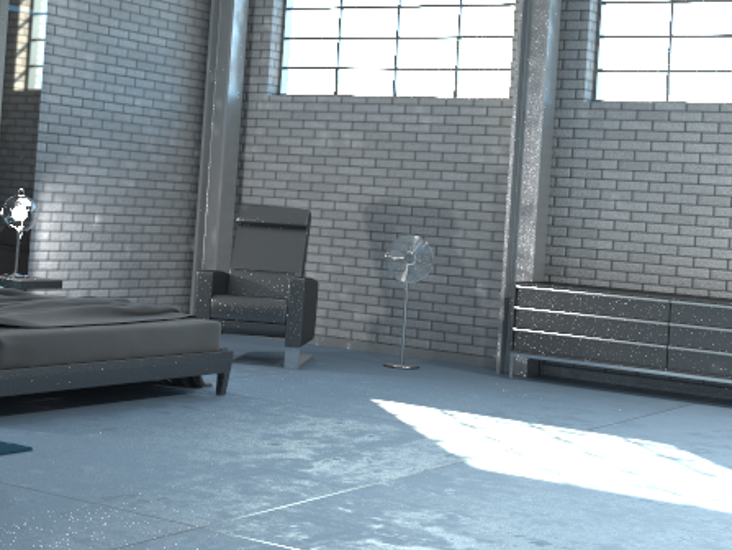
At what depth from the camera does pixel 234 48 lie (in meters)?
11.8

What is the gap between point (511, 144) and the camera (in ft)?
34.5

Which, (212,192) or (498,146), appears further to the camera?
(212,192)

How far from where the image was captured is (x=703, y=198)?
10.1 m

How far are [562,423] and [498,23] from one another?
12.9 feet

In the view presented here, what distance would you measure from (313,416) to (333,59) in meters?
4.74

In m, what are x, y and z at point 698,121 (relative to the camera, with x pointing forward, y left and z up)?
(10.11, -2.30, 1.06)

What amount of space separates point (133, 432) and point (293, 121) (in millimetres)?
5325

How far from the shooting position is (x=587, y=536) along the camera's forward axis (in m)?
5.43

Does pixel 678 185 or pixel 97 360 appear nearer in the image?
pixel 97 360

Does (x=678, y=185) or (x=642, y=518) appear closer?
(x=642, y=518)

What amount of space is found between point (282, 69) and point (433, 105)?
157 cm

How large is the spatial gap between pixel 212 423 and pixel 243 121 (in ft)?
16.8

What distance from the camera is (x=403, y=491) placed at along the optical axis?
19.7 feet

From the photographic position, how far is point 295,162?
11825 millimetres

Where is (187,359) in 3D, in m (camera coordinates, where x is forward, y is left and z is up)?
(8.04, 0.99, -0.46)

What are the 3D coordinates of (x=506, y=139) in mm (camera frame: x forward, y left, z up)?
(10855, -1050, 1012)

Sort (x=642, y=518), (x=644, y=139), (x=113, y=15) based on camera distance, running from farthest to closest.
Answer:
(x=113, y=15) → (x=644, y=139) → (x=642, y=518)

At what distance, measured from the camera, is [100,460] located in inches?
243

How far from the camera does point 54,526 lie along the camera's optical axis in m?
4.95

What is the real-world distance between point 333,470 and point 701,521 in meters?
1.54

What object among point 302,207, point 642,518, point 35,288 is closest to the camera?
point 642,518

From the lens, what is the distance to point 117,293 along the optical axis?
37.1 ft
